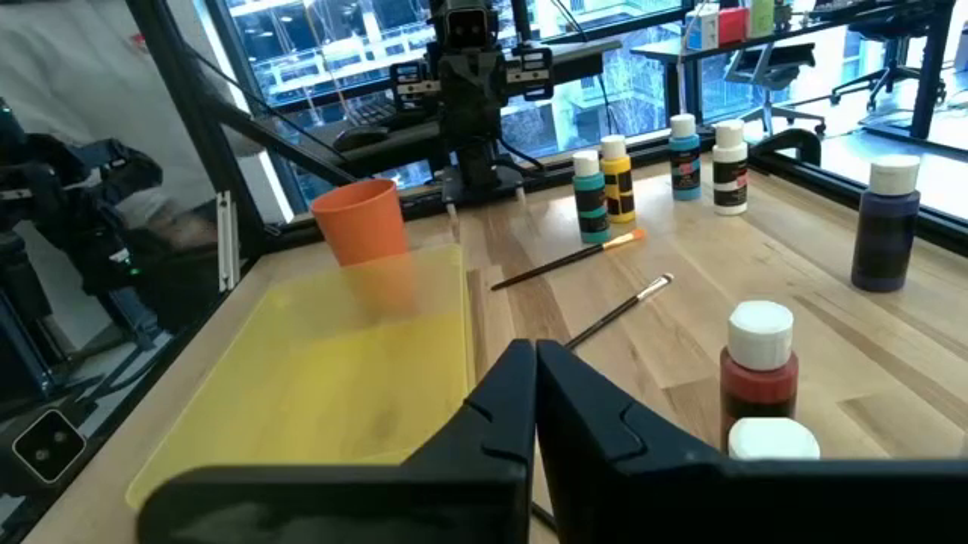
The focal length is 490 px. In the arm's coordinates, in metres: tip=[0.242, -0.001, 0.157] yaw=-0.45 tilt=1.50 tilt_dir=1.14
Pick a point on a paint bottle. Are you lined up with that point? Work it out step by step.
Paint bottle: at (893, 198)
Going straight down, the gripper lands: below the picture
Offset right in the picture: about 0.259 m
Offset up in the picture: about 0.246 m
Picture right, in the arm's axes = (cos(yaw), sin(yaw)) = (cos(-0.45), sin(-0.45)) = (0.900, -0.435)
Picture up, in the arm's axes = (-sin(yaw), cos(yaw)) = (0.435, 0.900)
Move = offset right * picture right + offset up * picture up = 0.259 * (0.900, -0.435) + 0.246 * (0.435, 0.900) = (0.340, 0.109) m
Goal = tip + move = (0.242, -0.001) + (0.340, 0.109) = (0.582, 0.108) m
Distance to move = sqrt(0.340^2 + 0.109^2) = 0.357 m
Lined up (within 0.02 m)? 0.357 >= 0.02, so no
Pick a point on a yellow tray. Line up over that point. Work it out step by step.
Yellow tray: at (338, 383)
Going straight down, the gripper lands: below the picture
Offset right in the picture: about -0.189 m
Offset up in the picture: about 0.253 m
Picture right, in the arm's axes = (cos(yaw), sin(yaw)) = (cos(-0.45), sin(-0.45)) = (0.900, -0.435)
Picture up, in the arm's axes = (-sin(yaw), cos(yaw)) = (0.435, 0.900)
Move = offset right * picture right + offset up * picture up = -0.189 * (0.900, -0.435) + 0.253 * (0.435, 0.900) = (-0.060, 0.310) m
Goal = tip + move = (0.242, -0.001) + (-0.060, 0.310) = (0.182, 0.309) m
Distance to move = sqrt((-0.060)^2 + 0.310^2) = 0.316 m
Already lined up (within 0.02 m)? 0.316 >= 0.02, so no
